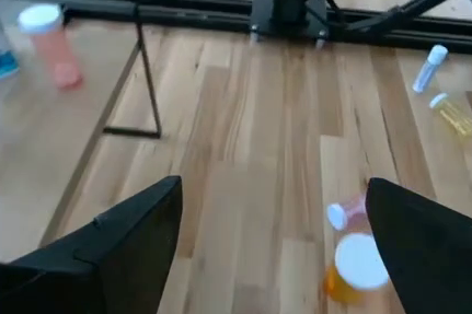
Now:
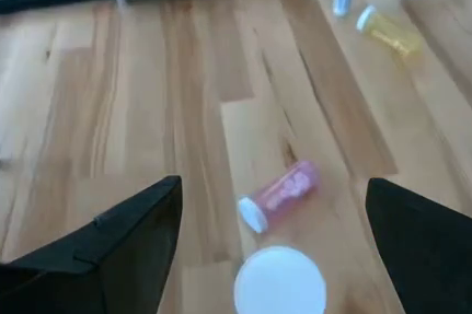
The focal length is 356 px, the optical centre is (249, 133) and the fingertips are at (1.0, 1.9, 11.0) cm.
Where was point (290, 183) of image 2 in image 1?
[362, 202]
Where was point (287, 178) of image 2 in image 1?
[361, 199]
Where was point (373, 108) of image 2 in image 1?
[430, 168]
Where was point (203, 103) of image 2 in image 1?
[307, 131]
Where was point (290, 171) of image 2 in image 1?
[363, 194]
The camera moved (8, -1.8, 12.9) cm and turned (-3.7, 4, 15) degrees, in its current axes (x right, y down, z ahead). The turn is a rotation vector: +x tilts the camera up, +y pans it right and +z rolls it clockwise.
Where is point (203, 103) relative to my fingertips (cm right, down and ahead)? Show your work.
In image 1: (307, 131)
Lens distortion: small
With the camera's turn undone = (307, 131) rotated by (3.7, -4, -15) degrees = (277, 97)
Parallax in x = 277 - 203 = 74 px
Pixels from centre = 277 - 249 = 28 px
Depth = (focal length * move right - pixels from centre * move ahead) / parallax = (356 * 8 - 28 * 12.9) / 74 = (2848 - 361.2) / 74 = 2486.8 / 74 = 33.6 cm
Right of the camera = (x - centre x) * depth / focal length = (203 - 249) * 33.6 / 356 = -4.3 cm
Down from the camera = (y - centre y) * depth / focal length = (103 - 133) * 33.6 / 356 = -2.8 cm
Offset = (right, down, depth) - fingertips = (-4.3, -2.8, 33.6) - (1.0, 1.9, 11.0) = (-5.3, -4.7, 22.6) cm
Between the fingers? no
